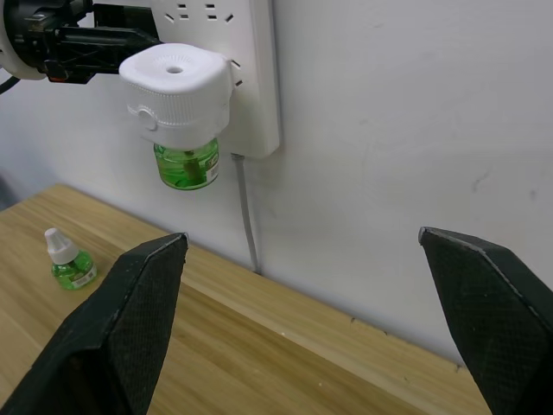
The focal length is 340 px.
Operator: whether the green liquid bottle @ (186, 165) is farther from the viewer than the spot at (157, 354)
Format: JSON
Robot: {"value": true}
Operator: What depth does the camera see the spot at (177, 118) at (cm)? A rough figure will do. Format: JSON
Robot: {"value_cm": 19}
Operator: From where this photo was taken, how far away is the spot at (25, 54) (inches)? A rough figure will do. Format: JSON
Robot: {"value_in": 8}
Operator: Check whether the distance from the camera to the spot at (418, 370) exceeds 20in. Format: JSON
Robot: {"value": false}
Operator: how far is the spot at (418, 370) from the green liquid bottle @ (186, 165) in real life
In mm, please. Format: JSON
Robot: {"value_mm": 259}
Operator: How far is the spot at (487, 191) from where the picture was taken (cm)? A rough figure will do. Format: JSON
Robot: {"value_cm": 22}
